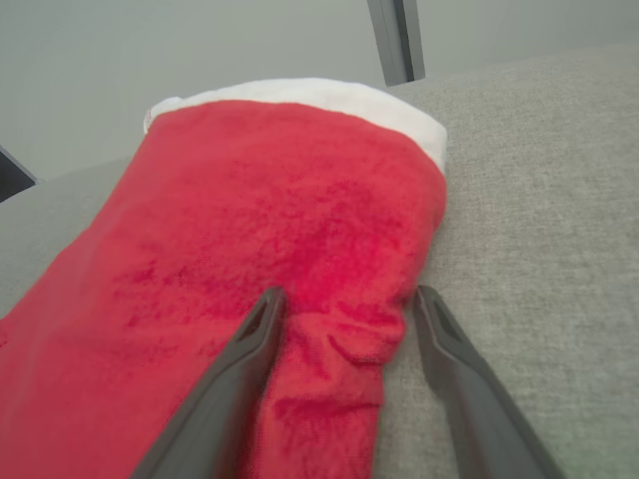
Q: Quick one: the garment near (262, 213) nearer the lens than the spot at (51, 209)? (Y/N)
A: Y.
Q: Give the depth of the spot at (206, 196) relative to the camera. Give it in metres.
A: 0.111m or so.
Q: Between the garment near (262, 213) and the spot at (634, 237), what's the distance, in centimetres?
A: Just about 11.2cm.
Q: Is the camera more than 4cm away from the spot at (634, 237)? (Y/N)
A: Y.
